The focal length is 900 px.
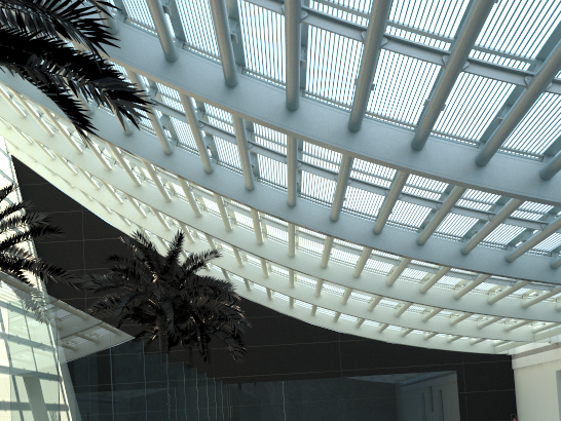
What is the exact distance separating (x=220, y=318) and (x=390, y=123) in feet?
72.2

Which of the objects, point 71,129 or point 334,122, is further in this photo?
point 71,129

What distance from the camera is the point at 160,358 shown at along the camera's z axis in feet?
55.7

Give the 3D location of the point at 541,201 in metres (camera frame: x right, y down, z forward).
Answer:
(3.82, -0.12, 13.15)

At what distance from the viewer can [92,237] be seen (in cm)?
3838

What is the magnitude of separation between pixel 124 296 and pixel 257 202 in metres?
8.37

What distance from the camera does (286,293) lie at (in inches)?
1224

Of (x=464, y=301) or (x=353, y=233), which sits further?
(x=464, y=301)

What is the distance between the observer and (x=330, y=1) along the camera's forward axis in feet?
34.6

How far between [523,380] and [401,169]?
24.7 meters

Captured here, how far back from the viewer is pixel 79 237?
38.4 m

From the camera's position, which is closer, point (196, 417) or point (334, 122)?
point (334, 122)

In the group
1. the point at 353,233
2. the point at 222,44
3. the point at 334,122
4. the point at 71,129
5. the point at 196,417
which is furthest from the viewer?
the point at 71,129

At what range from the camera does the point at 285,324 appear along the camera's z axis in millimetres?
37441

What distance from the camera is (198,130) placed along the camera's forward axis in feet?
55.0

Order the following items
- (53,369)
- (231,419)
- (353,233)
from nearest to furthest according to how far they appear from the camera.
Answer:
(53,369)
(353,233)
(231,419)

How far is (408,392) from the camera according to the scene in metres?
35.4

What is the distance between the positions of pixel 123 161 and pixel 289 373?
53.8 ft

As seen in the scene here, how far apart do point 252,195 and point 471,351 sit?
20.2 meters

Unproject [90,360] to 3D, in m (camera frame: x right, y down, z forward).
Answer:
(-2.34, 1.85, 10.96)

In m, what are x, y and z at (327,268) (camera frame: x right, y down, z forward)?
(1.31, 1.63, 25.13)

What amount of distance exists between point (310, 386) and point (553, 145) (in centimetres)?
2424

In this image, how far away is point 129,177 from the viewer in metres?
24.7
